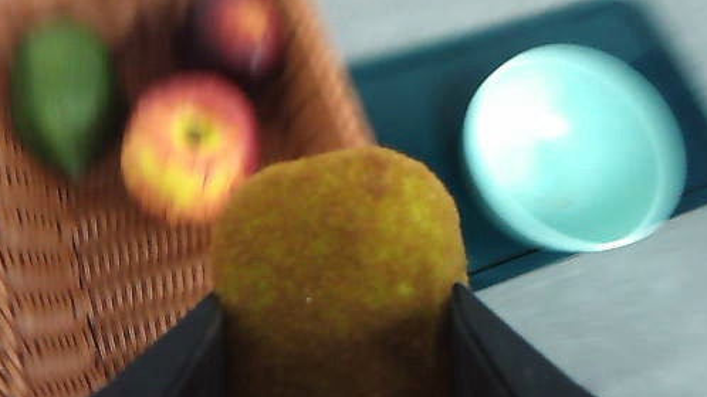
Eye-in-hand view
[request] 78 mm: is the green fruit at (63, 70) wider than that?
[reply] Nope.
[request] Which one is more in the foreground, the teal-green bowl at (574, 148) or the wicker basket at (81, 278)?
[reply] The wicker basket.
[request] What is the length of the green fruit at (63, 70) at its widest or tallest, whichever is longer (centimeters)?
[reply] Roughly 8.2 cm.
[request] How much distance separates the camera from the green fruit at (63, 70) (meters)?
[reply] Roughly 0.327 m.
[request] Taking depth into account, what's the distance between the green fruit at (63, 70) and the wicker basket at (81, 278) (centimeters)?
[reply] Roughly 10.9 cm.
